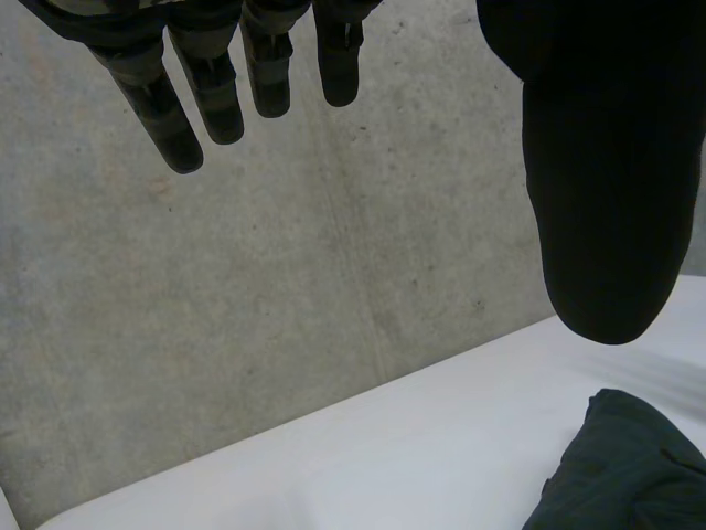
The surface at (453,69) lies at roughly 0.742 metres from the camera.
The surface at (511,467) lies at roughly 0.462 metres from the camera.
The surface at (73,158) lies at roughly 0.587 metres from the camera.
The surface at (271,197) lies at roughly 0.669 metres from the camera.
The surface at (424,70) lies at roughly 0.726 metres from the camera.
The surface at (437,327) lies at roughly 0.773 metres from the camera.
